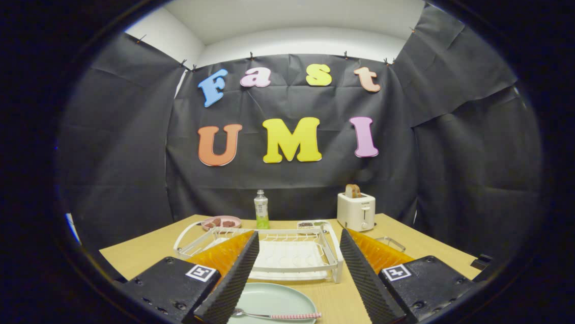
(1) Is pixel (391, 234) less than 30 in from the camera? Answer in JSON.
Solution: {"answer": true}
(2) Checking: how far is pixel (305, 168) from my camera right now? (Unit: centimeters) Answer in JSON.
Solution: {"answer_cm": 98.9}
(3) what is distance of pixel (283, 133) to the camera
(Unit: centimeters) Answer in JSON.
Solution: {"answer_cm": 102.6}
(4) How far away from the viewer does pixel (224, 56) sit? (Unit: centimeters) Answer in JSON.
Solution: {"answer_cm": 109.6}
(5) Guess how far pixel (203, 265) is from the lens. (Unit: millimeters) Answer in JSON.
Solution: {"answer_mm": 73}
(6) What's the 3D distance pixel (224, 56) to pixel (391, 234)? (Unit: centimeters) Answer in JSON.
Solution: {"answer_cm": 186.6}
